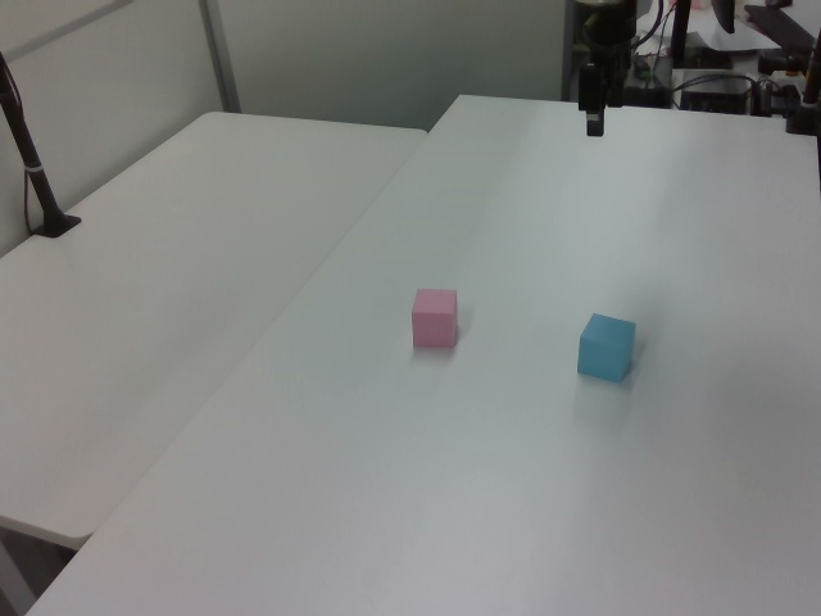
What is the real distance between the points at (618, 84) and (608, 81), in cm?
8.7
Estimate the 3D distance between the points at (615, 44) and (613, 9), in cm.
4.1
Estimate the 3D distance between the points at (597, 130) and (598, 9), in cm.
14.8
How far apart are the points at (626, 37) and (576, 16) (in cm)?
6.8
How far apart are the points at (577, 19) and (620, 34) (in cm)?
5.6
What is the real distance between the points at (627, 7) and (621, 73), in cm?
11.8
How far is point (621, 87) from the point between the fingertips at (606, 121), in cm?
5.4
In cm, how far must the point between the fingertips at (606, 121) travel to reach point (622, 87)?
5.4
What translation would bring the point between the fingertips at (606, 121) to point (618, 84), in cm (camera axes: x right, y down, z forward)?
1.9, -5.3, 0.6
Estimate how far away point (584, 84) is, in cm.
98.3
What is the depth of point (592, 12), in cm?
96.2
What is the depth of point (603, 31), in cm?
96.7
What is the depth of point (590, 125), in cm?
102.8
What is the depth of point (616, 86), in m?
1.086
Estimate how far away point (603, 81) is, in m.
1.015
